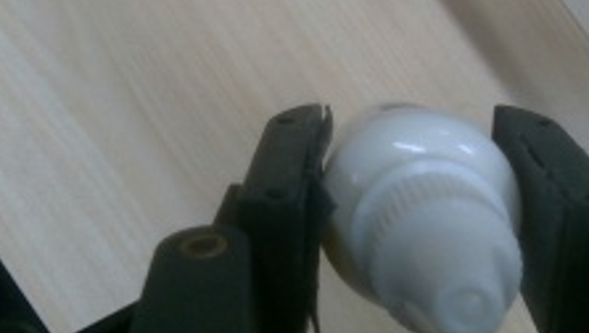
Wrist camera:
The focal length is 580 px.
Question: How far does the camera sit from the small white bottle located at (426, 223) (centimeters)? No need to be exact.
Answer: 7 cm

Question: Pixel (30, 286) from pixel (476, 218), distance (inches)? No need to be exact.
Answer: 8 in

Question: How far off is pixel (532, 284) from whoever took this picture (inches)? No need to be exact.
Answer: 3 in

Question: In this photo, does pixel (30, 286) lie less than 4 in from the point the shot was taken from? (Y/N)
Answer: N

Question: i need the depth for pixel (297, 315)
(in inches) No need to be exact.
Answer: 3 in

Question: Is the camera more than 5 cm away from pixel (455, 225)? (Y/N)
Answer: Y

